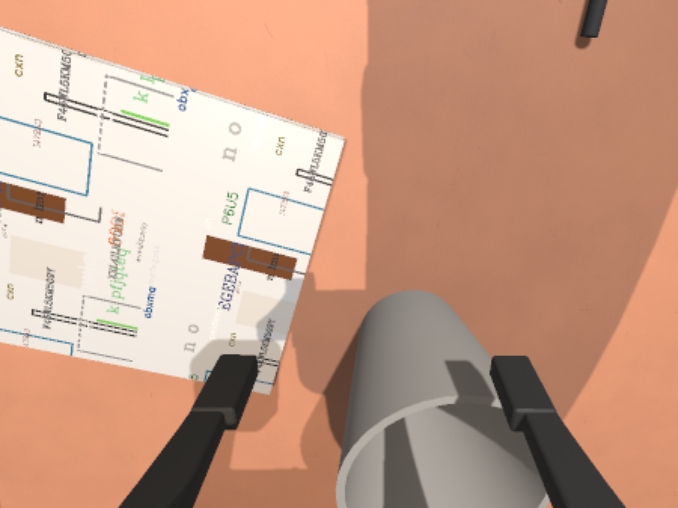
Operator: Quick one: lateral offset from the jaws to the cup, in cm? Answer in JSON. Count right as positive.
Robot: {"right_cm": 2.6}
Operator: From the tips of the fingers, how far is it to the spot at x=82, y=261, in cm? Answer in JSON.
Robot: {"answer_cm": 14.9}
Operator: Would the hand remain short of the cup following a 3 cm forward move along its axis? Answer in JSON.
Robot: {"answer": true}
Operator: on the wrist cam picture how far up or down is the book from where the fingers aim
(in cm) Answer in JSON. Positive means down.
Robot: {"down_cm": -2.5}
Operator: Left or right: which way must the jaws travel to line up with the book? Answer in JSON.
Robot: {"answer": "left"}
